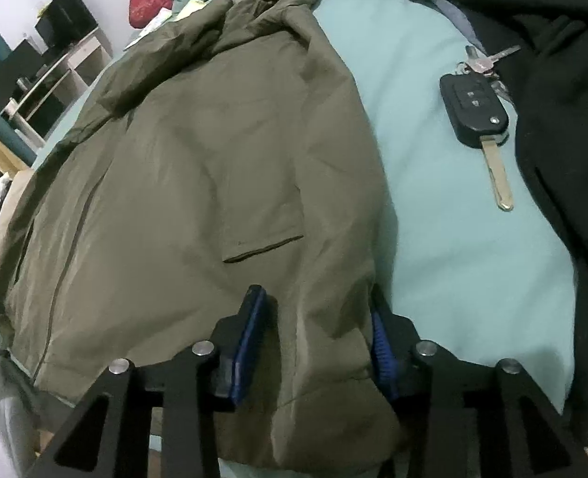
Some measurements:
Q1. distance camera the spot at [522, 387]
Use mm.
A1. 50 millimetres

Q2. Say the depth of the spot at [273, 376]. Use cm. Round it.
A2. 10 centimetres

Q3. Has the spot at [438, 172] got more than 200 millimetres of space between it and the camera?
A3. Nope

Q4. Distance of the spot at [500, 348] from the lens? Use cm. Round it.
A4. 8 centimetres

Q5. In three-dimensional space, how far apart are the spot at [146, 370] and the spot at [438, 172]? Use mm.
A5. 145 millimetres

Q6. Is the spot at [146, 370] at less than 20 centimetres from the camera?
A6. Yep

